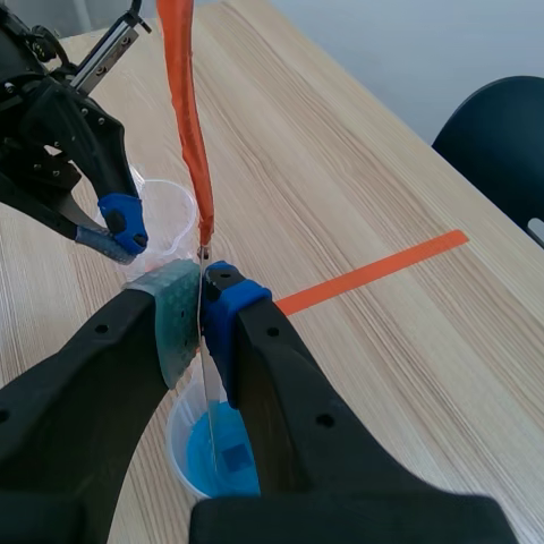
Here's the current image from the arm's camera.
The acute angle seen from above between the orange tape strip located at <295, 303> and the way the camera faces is 64 degrees.
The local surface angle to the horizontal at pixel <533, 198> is 85 degrees.
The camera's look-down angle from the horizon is 55 degrees.
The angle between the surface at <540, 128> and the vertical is 36 degrees.
